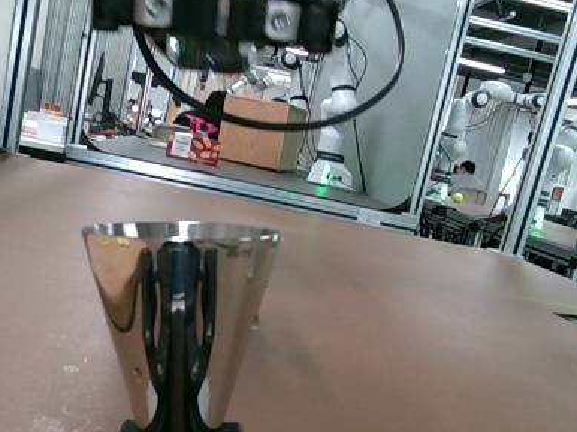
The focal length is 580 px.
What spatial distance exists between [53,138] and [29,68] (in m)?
0.658

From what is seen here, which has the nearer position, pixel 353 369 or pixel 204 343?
pixel 204 343

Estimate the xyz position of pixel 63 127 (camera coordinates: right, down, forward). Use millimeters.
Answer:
(-787, -309, 1956)

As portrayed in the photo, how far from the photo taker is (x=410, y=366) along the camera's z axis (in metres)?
0.449

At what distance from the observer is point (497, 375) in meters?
0.482

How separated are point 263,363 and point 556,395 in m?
0.241

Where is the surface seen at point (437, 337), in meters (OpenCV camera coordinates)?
(0.136, 0.113, 0.553)

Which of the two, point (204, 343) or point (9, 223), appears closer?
point (204, 343)

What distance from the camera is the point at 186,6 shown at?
280 millimetres

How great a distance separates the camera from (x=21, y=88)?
1.194 m

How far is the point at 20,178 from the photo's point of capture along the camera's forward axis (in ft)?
3.044

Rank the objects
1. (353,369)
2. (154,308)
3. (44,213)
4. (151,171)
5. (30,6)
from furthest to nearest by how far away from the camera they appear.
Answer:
(151,171)
(30,6)
(44,213)
(353,369)
(154,308)

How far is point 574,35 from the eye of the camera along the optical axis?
137.4cm

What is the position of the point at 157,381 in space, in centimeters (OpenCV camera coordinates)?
(-2.6, 3.3, 11.3)

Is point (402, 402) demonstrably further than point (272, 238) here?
Yes

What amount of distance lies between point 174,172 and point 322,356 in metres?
1.473

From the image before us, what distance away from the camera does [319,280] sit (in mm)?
676

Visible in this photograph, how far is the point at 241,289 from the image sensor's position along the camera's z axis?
4.41 inches

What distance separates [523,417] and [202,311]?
35.9cm

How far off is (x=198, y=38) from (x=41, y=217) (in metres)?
0.472

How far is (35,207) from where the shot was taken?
726 mm

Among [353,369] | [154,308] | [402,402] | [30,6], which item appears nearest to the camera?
[154,308]

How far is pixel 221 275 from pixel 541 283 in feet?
3.517
